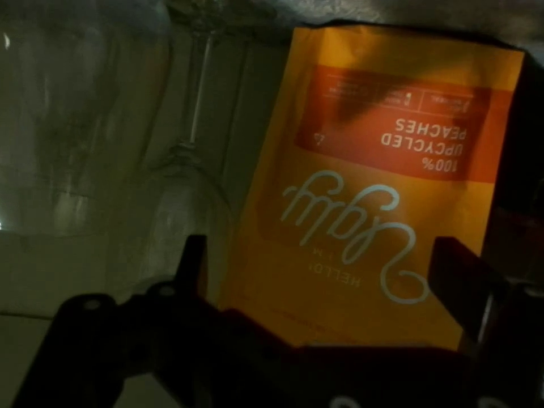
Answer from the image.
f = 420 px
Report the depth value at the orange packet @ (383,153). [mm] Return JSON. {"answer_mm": 204}
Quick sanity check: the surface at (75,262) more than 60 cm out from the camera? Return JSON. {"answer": false}
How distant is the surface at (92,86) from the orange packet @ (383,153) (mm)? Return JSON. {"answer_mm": 133}
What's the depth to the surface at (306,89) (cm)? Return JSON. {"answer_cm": 21.9}
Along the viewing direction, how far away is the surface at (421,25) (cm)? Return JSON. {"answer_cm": 19.1}
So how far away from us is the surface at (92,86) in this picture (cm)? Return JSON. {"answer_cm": 15.1}
